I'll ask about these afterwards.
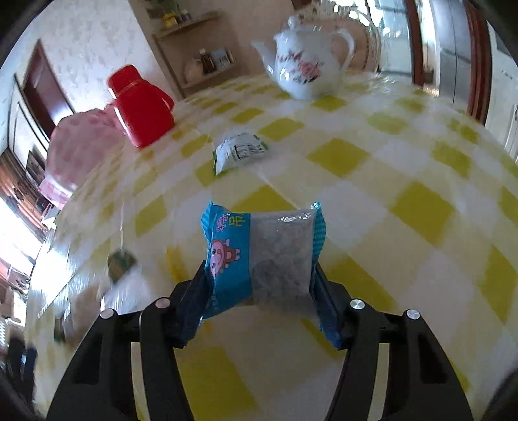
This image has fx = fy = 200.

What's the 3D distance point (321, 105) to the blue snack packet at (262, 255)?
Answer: 0.32 meters
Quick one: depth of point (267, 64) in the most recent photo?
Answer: 0.33 meters
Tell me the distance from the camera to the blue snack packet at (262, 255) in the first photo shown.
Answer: 0.10 meters
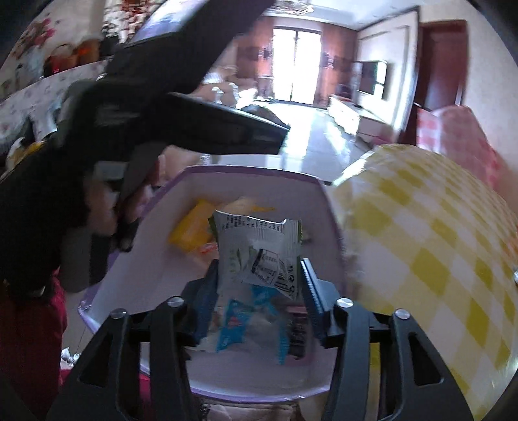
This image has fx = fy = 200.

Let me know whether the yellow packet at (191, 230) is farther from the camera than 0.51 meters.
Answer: No
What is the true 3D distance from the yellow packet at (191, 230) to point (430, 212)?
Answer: 0.41 meters
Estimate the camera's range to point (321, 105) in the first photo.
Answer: 0.30 meters
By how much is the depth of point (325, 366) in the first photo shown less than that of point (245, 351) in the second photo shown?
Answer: 0.10 meters
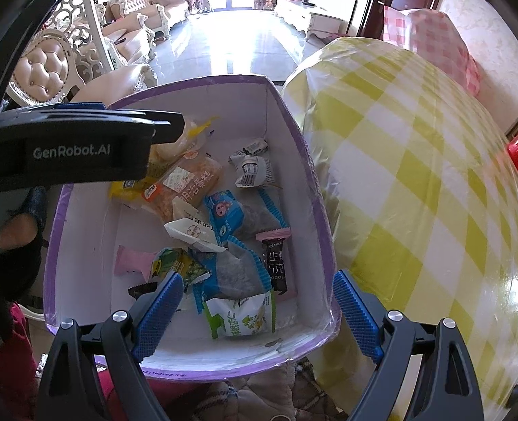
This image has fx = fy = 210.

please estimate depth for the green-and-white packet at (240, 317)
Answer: 0.19 meters
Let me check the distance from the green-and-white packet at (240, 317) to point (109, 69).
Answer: 1.74 meters
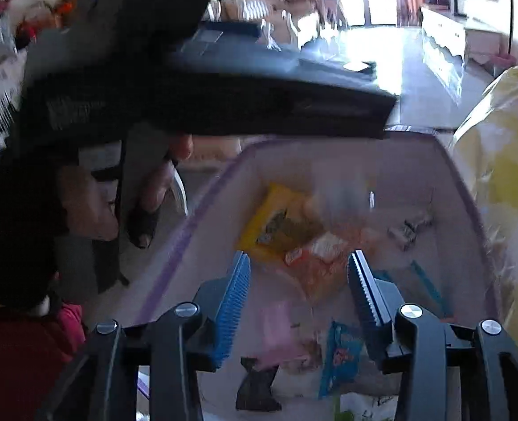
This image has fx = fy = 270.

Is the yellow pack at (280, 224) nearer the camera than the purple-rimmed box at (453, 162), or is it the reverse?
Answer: The purple-rimmed box
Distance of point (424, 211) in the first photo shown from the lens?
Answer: 0.13 meters
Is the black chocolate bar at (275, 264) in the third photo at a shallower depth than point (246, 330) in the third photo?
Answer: No
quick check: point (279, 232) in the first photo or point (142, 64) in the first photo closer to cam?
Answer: Point (279, 232) in the first photo
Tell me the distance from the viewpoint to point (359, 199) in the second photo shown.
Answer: 0.26 meters
